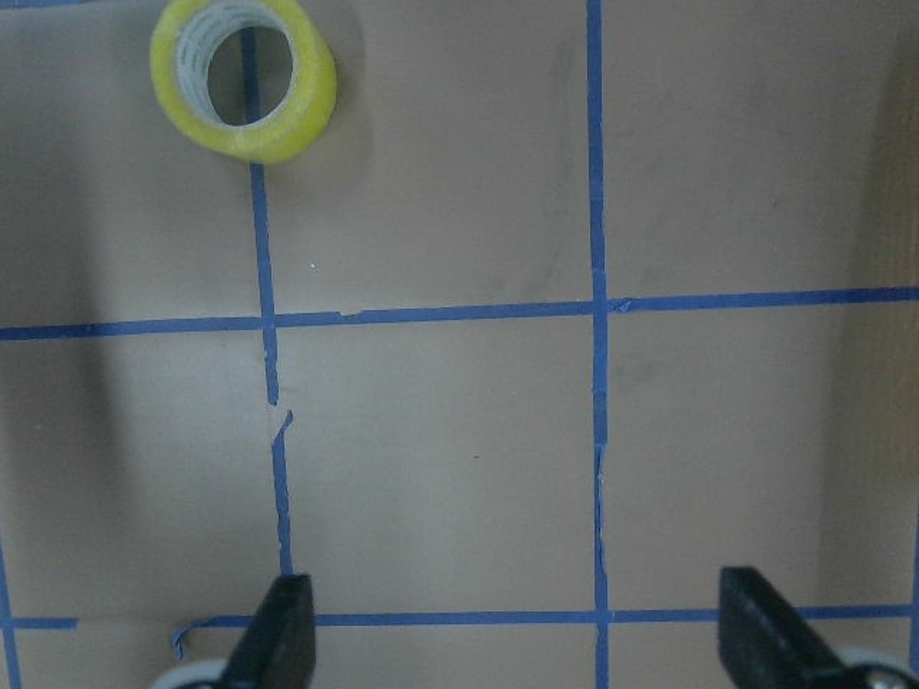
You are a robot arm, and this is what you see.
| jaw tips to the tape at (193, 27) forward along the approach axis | 29.4 cm |
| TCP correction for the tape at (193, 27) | 18.9 cm to the left, 23.5 cm up |
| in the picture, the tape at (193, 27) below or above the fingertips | above |
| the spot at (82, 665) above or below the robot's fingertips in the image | below |
